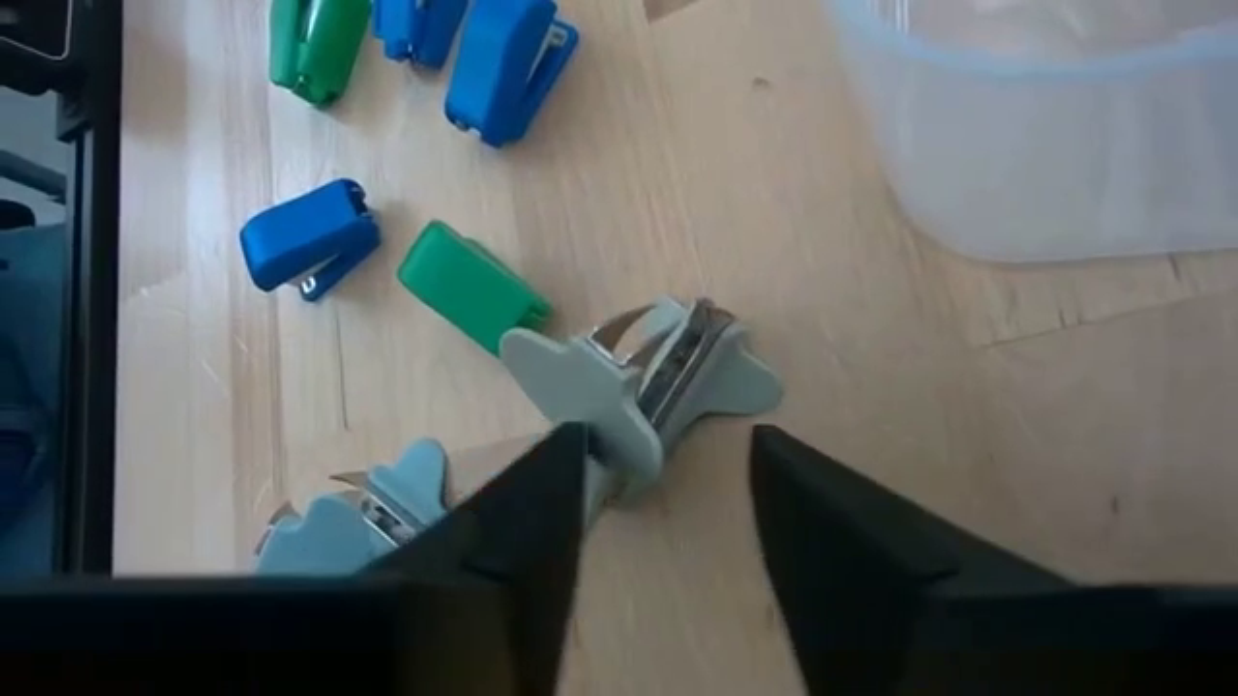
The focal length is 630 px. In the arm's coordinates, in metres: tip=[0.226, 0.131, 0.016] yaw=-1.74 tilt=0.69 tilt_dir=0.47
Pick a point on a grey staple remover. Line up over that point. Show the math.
Grey staple remover: pixel (648, 377)
Going straight down, the gripper lands at: (729, 456)
Offset right in the image ≈ -0.011 m
Offset up in the image ≈ 0.015 m
Image right, in the arm's axes = (cos(yaw), sin(yaw)) = (cos(-1.74), sin(-1.74)) = (-0.168, -0.986)
Image up, in the arm's axes = (-sin(yaw), cos(yaw)) = (0.986, -0.168)
Move = offset right · image right + offset up · image up = -0.011 · (-0.168, -0.986) + 0.015 · (0.986, -0.168) = (0.017, 0.008) m
Goal = tip + move = (0.226, 0.131) + (0.017, 0.008) = (0.243, 0.139) m
Distance to move = √(0.017² + 0.008²) = 0.019 m
Already lined up (within 0.02 m)? 0.019 < 0.02, so yes
